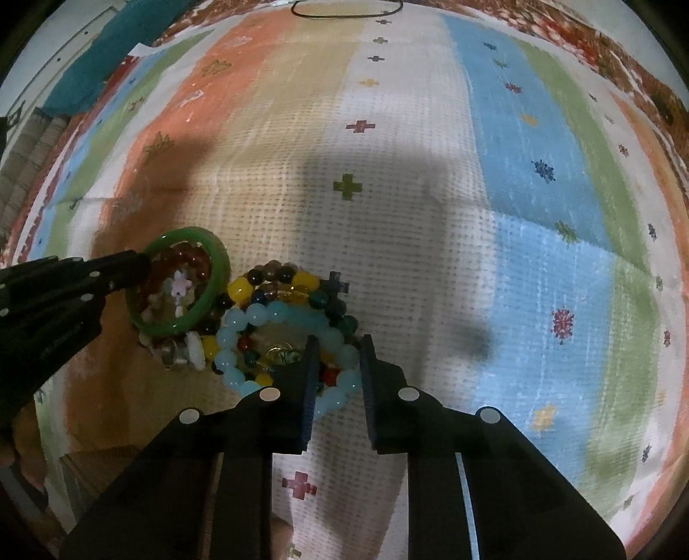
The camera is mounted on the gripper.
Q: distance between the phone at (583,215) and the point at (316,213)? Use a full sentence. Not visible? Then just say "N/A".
N/A
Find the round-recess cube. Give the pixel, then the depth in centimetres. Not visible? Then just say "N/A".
N/A
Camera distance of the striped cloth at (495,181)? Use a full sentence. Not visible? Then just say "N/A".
The camera sees the striped cloth at (495,181) at a depth of 14.2 centimetres.
